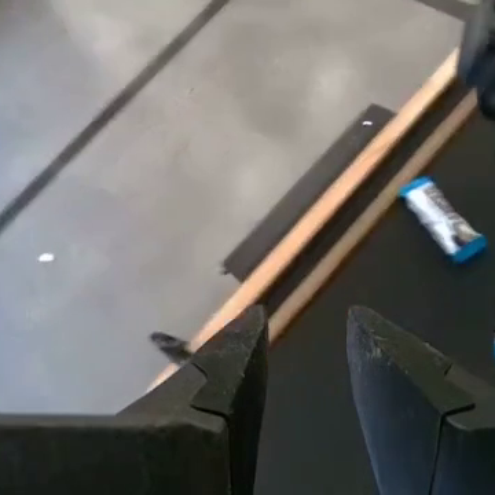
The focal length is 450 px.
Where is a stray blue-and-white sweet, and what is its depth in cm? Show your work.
Position in the image: (458, 239)
Edge pixels: (409, 183), (474, 255)
Apparent size = √((474 − 409)² + (255 − 183)²) = 97 px
Physical size ≈ 9.2 cm
Depth = focal length × physical size ÷ apparent size = 450 × 9.2 ÷ 97 = 42.7 cm
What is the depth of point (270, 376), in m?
0.417
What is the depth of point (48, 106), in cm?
188.4
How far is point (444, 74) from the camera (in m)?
0.471
